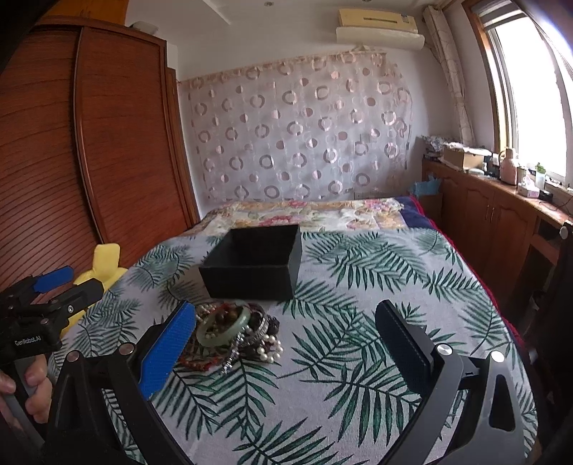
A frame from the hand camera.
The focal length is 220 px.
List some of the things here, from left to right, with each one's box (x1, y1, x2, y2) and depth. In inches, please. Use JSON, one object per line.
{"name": "sheer patterned curtain", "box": [183, 52, 412, 208], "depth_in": 72.6}
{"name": "green jade bangle", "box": [196, 306, 251, 348], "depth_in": 7.6}
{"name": "black open box", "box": [199, 225, 302, 301], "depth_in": 15.2}
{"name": "silver bracelet", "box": [218, 333, 244, 376], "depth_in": 7.2}
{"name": "silver bracelet", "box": [240, 307, 269, 348], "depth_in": 8.2}
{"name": "white pearl bracelet", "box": [256, 334, 284, 363], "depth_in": 7.9}
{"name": "cardboard box", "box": [418, 193, 443, 227], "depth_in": 60.1}
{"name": "wooden cabinet", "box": [441, 176, 467, 243], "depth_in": 51.6}

